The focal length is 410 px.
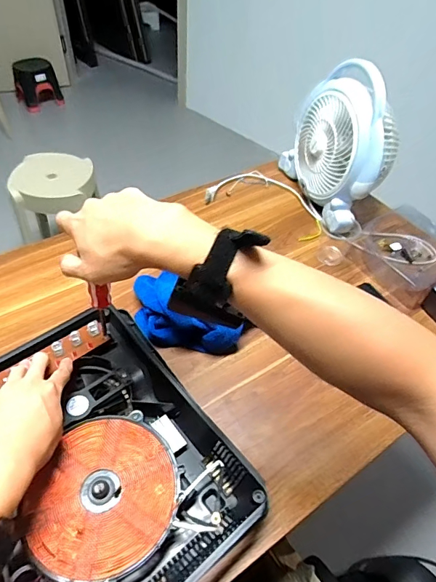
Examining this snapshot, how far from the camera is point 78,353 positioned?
1.723 feet

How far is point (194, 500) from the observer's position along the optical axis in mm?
447

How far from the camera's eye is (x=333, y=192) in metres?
0.78

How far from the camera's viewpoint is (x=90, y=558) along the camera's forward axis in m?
0.38

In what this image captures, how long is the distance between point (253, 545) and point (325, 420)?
0.18 meters

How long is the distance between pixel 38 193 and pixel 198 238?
3.824 ft

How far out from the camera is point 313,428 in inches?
21.21

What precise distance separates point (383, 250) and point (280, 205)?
226mm

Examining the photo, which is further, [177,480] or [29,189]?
[29,189]

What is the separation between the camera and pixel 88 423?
470 mm

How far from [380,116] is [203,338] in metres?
0.49

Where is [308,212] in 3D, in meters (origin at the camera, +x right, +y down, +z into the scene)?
(0.188, -0.164, 0.845)

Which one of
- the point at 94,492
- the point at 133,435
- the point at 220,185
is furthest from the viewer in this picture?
the point at 220,185

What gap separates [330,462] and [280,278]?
0.31m

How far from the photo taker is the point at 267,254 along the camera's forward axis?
1.060 feet

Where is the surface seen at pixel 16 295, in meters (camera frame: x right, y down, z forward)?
(-0.322, 0.006, 0.648)

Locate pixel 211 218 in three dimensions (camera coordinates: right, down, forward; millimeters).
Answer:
(-14, -146, 817)

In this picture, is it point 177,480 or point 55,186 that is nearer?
point 177,480

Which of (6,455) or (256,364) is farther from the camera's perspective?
(256,364)

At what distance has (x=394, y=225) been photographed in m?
0.85

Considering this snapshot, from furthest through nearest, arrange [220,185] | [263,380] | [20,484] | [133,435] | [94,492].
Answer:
[220,185]
[263,380]
[133,435]
[94,492]
[20,484]

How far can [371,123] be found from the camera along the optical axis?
2.270 ft

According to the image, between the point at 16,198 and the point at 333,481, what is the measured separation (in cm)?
123.2
